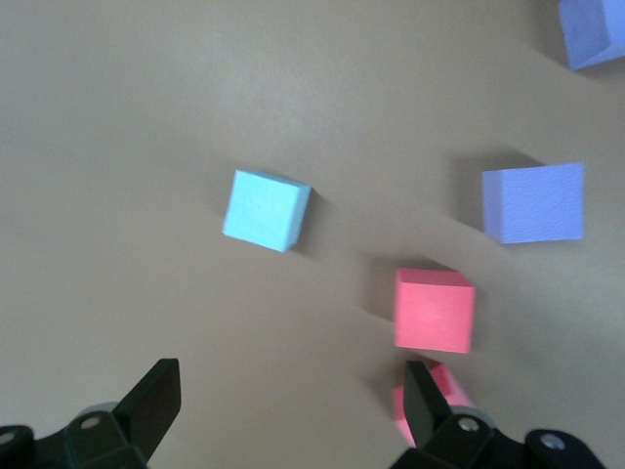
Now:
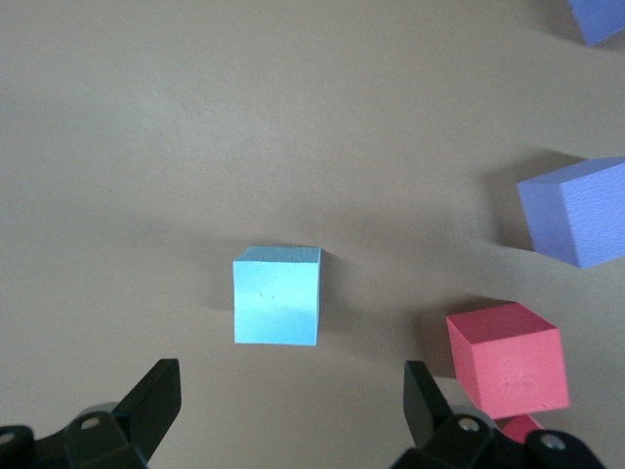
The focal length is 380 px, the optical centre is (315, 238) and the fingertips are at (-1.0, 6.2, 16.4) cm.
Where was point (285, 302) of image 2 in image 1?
[267, 212]
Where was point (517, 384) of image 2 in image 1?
[430, 324]
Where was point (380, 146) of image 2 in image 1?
[378, 114]
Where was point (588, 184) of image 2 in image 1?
[525, 175]
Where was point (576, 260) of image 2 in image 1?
[500, 236]
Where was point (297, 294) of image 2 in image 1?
[278, 208]
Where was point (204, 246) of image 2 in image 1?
[221, 162]
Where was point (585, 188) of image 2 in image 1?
[522, 177]
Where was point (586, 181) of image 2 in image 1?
[524, 172]
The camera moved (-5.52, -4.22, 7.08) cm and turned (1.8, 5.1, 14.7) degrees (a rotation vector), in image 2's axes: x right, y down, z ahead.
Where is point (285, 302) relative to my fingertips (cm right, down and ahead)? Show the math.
Same point in image 1: (267, 212)
Lens distortion: small
Corrected for the turn = (267, 212) rotated by (-1.8, -5.1, -14.7) degrees = (229, 241)
Shift in y = 241 − 302 = -61 px
Pixels from centre = 241 − 238 = 3 px
Depth = (focal length × move down − pixels from centre × move ahead) ÷ shift = (380 × (-4.22) − 3 × 7.08) ÷ (-61) = (-1603.6 − 21.24) ÷ (-61) = -1624.84 ÷ (-61) = 26.6 cm
Right of the camera = (x − centre x) × depth ÷ focal length = (285 − 315) × 26.6 ÷ 380 = -2.1 cm
Down from the camera = (y − centre y) × depth ÷ focal length = (302 − 238) × 26.6 ÷ 380 = 4.5 cm
Offset = (right, down, depth) − fingertips = (-2.1, 4.5, 26.6) − (-1.0, 6.2, 16.4) = (-1.1, -1.7, 10.2) cm
Would closing now pinch that exact spot? no
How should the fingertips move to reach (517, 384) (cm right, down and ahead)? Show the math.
Same point in image 1: (430, 324)
Lens distortion: small
Corrected for the turn = (430, 324) rotated by (-1.8, -5.1, -14.7) degrees = (414, 307)
Shift in x = 414 − 517 = -103 px
Pixels from centre = 414 − 315 = 99 px
Depth = (focal length × move right − pixels from centre × move ahead) ÷ shift = (380 × (-5.52) − 99 × 7.08) ÷ (-103) = (-2097.6 − 700.92) ÷ (-103) = -2798.52 ÷ (-103) = 27.2 cm
Right of the camera ≈ 14.6 cm
Down from the camera ≈ 10.6 cm
Offset = (right, down, depth) − fingertips = (14.6, 10.6, 27.2) − (-1.0, 6.2, 16.4) = (15.6, 4.4, 10.8) cm
Would closing now pinch that exact spot? no
